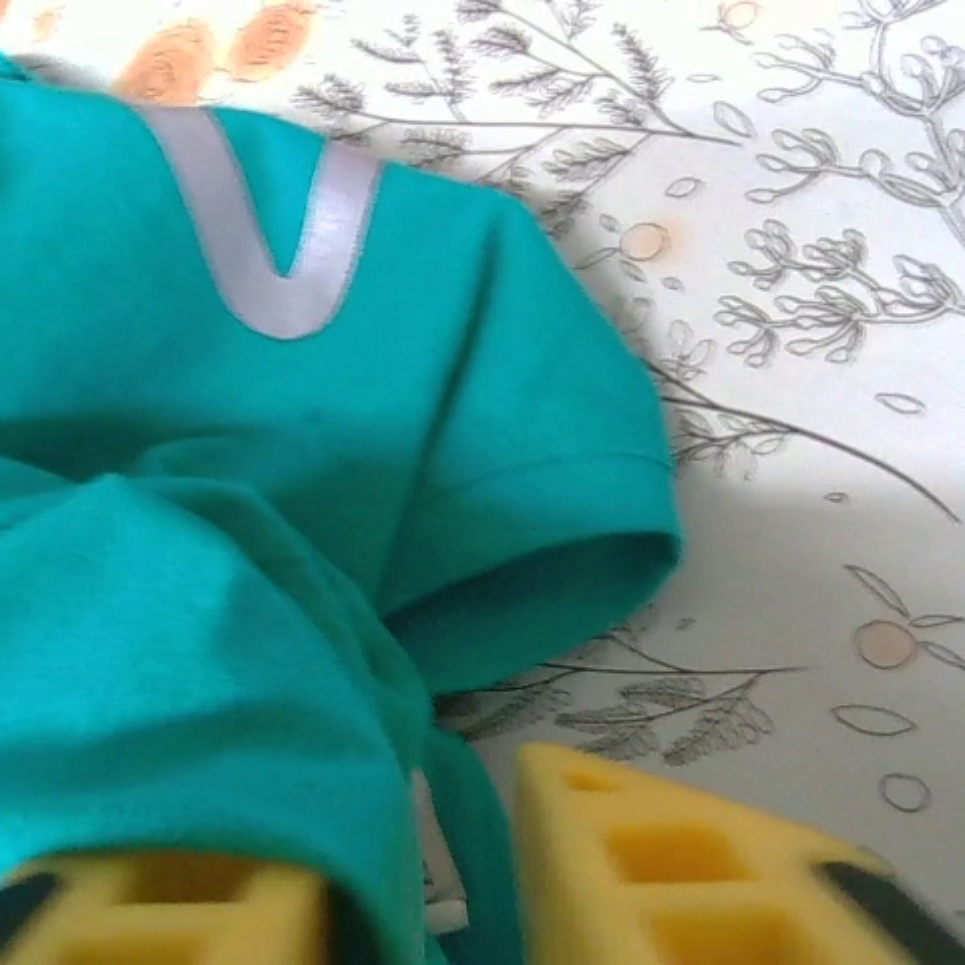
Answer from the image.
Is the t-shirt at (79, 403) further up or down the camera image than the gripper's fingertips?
up
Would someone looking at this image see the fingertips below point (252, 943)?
no
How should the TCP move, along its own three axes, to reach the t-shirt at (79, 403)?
6.0 cm to the left / 2.8 cm up / 5.7 cm forward
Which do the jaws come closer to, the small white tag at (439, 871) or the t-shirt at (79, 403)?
the small white tag
